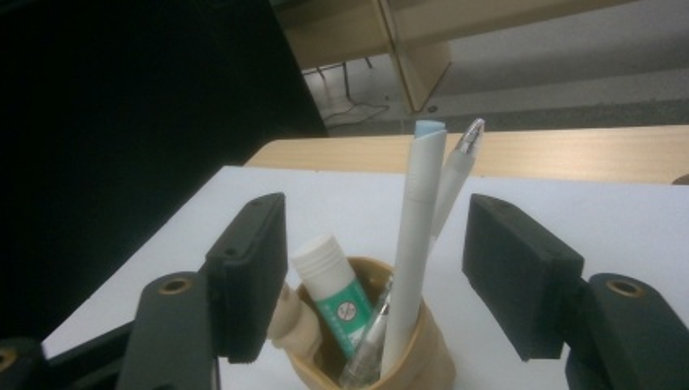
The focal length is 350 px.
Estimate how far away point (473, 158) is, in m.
0.154
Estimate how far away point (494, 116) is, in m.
1.553
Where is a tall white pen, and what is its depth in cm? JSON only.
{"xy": [426, 150], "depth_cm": 12.5}
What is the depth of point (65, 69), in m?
0.939
